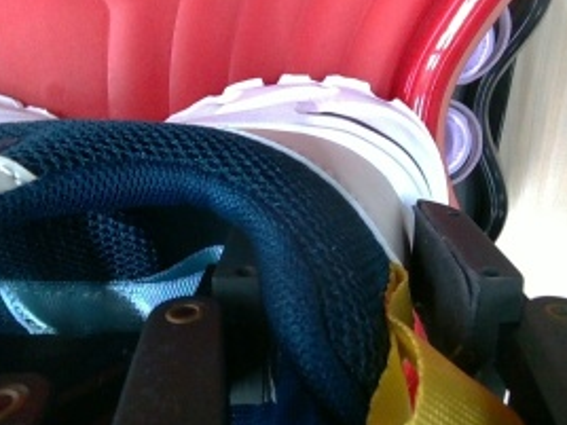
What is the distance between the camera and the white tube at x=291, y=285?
white tube not found

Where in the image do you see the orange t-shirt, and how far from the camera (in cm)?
not found

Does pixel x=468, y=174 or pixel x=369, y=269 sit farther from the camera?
pixel x=468, y=174

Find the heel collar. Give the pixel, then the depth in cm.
x=322, y=242, 8.0 centimeters

